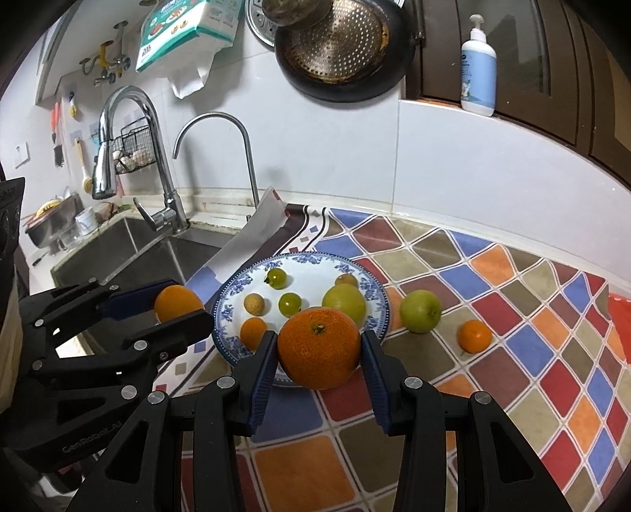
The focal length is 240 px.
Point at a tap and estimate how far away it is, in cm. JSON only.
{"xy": [233, 119], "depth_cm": 30.6}
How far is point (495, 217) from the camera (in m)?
0.336
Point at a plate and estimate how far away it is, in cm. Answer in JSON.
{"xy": [312, 272], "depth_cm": 35.2}
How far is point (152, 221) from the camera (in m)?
0.457
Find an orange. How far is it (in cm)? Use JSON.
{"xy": [318, 342], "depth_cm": 10.5}
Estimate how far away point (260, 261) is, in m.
0.367
